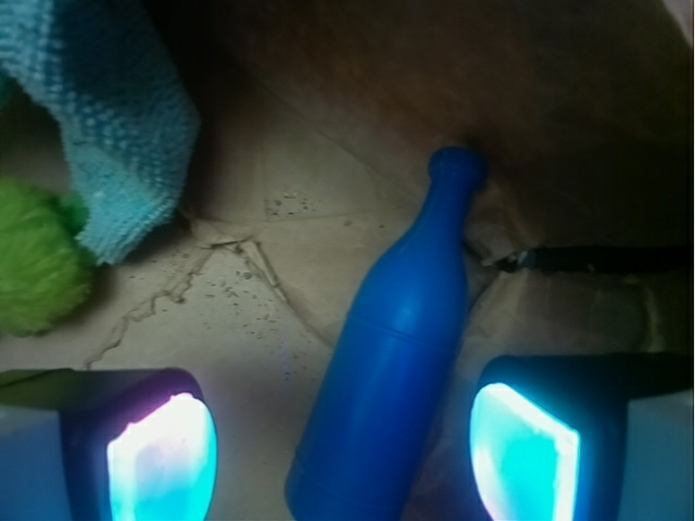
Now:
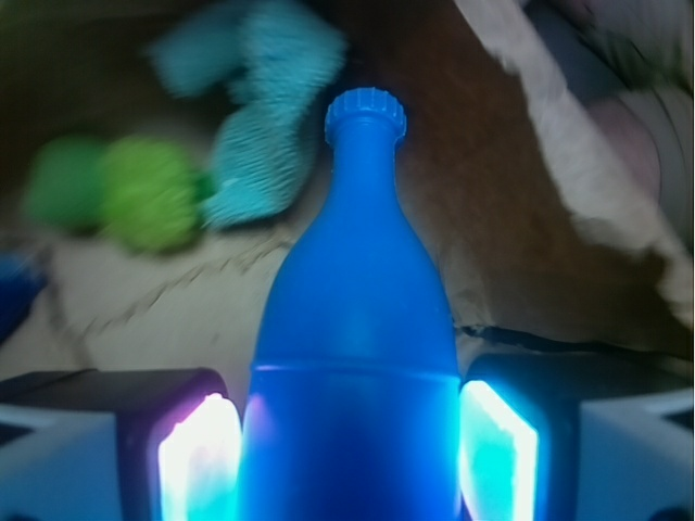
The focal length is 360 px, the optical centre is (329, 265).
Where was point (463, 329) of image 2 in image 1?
[498, 265]
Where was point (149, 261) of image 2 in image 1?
[57, 338]
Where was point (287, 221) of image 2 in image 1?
[210, 214]
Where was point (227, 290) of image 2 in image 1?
[168, 335]
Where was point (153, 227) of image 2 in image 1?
[24, 300]
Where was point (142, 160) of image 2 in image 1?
out of view
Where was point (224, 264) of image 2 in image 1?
[150, 303]
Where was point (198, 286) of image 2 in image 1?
[128, 345]
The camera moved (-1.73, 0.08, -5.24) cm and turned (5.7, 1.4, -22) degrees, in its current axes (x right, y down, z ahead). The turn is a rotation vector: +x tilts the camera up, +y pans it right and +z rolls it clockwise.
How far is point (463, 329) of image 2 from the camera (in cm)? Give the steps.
In image 1: (498, 265)
Lens distortion: small
Without the rotation = (498, 265) rotated by (-5.7, -1.4, 22) degrees = (471, 362)
Disparity in y = 362 - 329 = 33 px
Pixels from centre = 362 - 265 = 97 px
Depth = (focal length * move down - pixels from centre * move ahead) / disparity = (360 * 0.08 - 97 * (-5.24)) / 33 = (28.8 - (-508.28)) / 33 = 537.08 / 33 = 16.3 cm
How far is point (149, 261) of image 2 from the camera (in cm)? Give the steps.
In image 1: (57, 338)
Lens distortion: too large to triangulate
Depth by eye: about 16.7 cm
